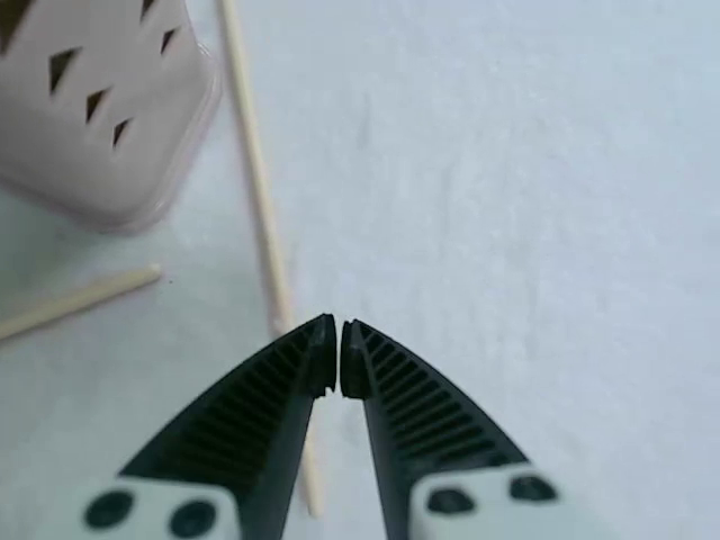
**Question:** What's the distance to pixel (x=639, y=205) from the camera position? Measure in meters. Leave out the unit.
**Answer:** 0.198

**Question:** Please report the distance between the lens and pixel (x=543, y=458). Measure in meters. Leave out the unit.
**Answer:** 0.179

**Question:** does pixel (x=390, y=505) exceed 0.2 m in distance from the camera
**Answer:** No

